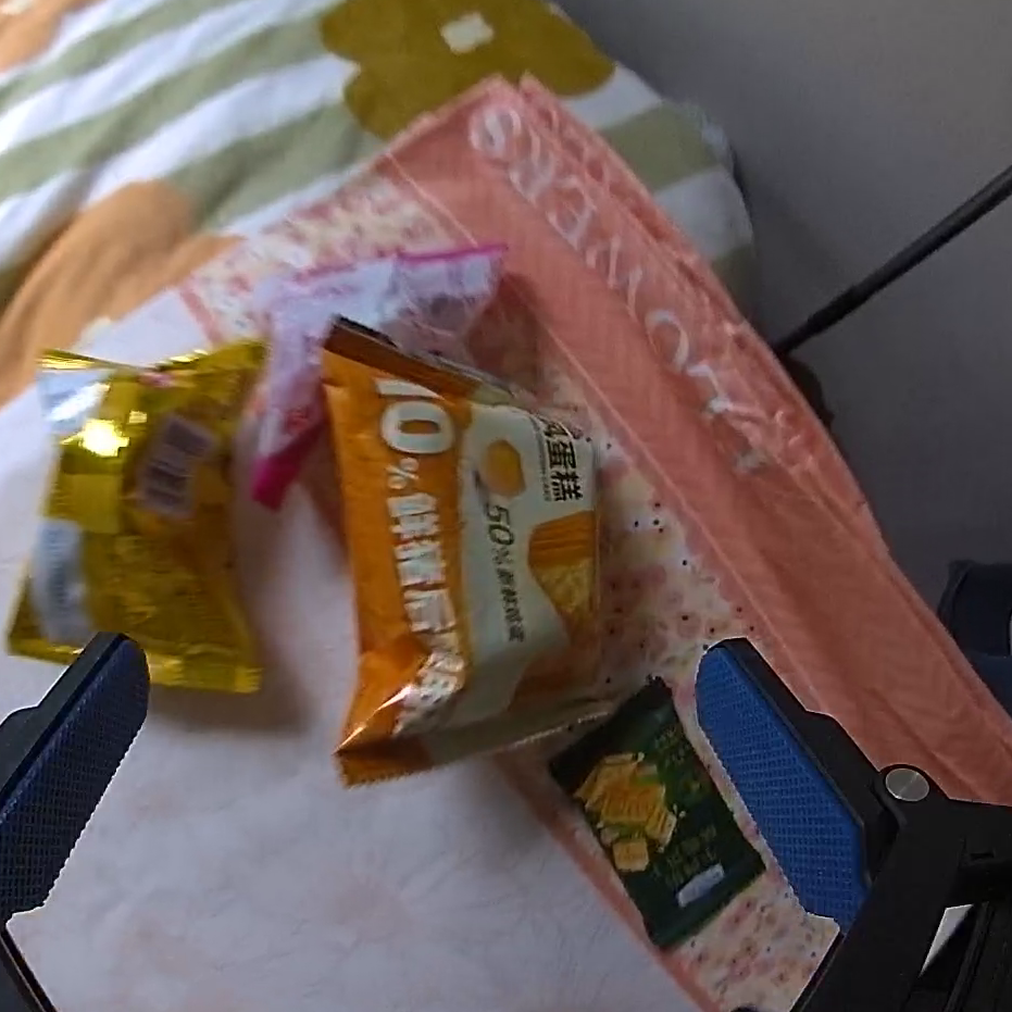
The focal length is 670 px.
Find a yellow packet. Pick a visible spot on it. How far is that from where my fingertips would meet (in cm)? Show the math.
Where the fingertips would meet: at (422, 633), depth: about 13.1 cm
Yellow packet: at (464, 491), depth: about 16.5 cm
Ahead = object depth - fingertip depth = 16.5 - 13.1 = 3.4 cm
Right of the fingertips: about 1.0 cm
Down from the fingertips: about -2.7 cm
Straight-line distance = sqrt(ahead^2 + right^2 + down^2) = sqrt(3.4^2 + 1.0^2 + (-2.7)^2) = 4.5 cm
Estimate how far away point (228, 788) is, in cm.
19.2
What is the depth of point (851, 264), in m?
0.609
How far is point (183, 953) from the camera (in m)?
0.169
